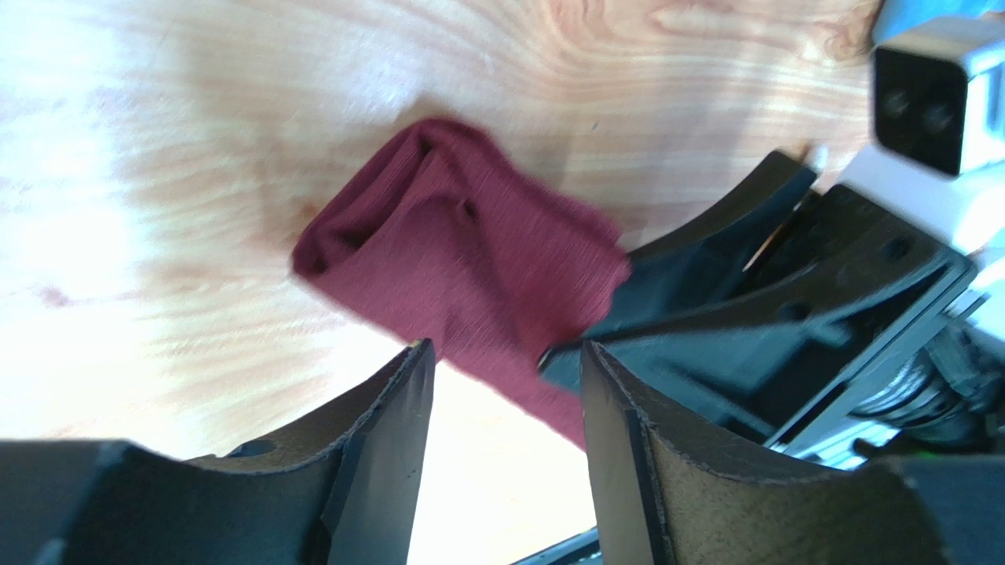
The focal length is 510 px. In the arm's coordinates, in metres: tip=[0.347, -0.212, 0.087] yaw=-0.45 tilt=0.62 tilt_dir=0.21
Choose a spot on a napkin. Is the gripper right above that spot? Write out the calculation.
Napkin: pixel (461, 253)
Spot straight below the gripper: (446, 285)
Error right in the image ≈ 0.007 m
Error up in the image ≈ 0.010 m
Image right, in the arm's axes = (cos(yaw), sin(yaw)) = (cos(-0.45), sin(-0.45)) = (0.900, -0.435)
Image up, in the arm's axes = (-sin(yaw), cos(yaw)) = (0.435, 0.900)
Move = error right × image right + error up × image up = 0.007 × (0.900, -0.435) + 0.010 × (0.435, 0.900) = (0.011, 0.006) m
Target = tip + move = (0.347, -0.212) + (0.011, 0.006) = (0.358, -0.206) m
Distance to move = √(0.011² + 0.006²) = 0.013 m
Lined up (within 0.02 m)? 0.013 < 0.02, so yes
